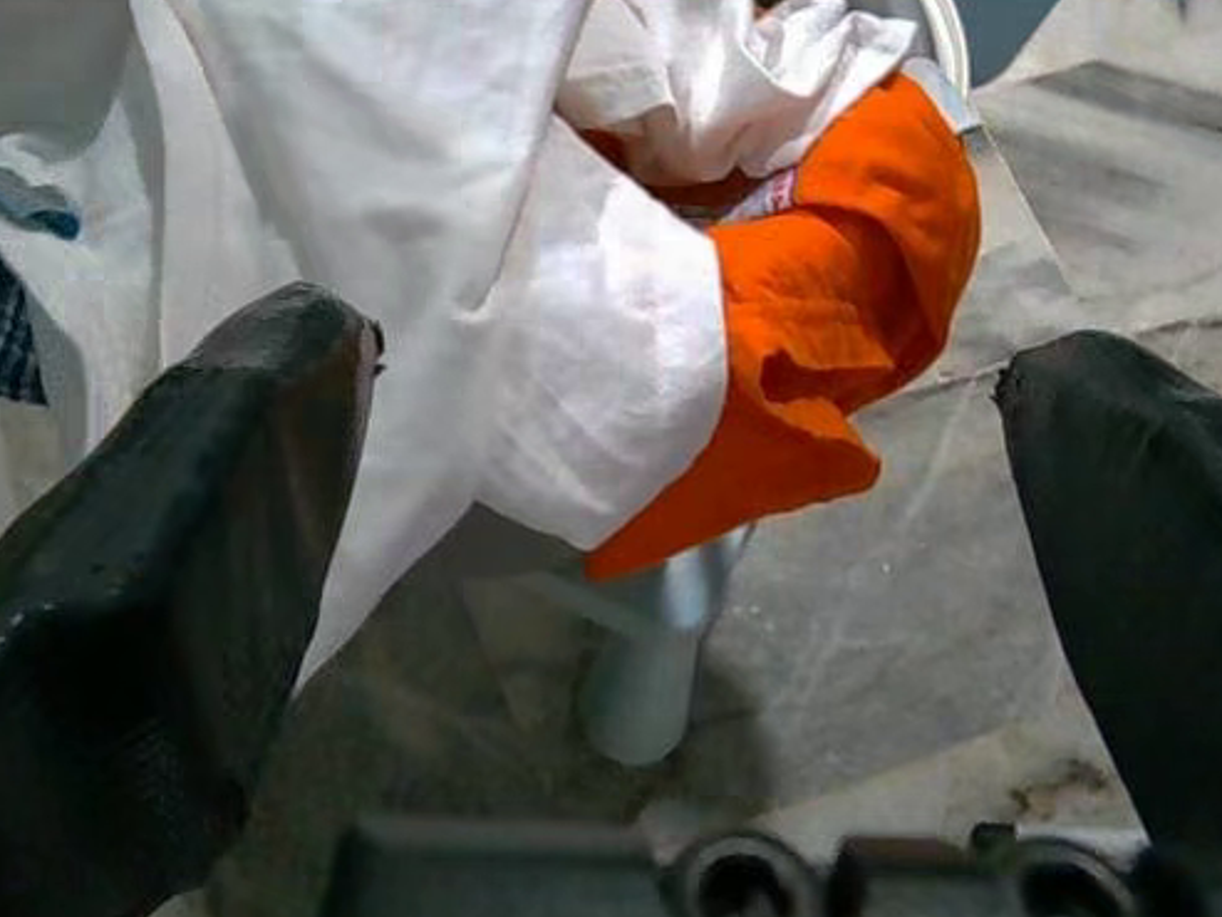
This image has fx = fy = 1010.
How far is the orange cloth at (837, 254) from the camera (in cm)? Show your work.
Physical size: about 15.4 cm
Edge pixels: (739, 524), (903, 75)
Size in pixels = sqrt((903 - 739)^2 + (524 - 75)^2) = 478 px
Depth = focal length * physical size / size in pixels = 1010 * 15.4 / 478 = 32.5 cm
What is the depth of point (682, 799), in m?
0.76
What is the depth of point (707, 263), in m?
0.28
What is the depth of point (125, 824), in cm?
6.4
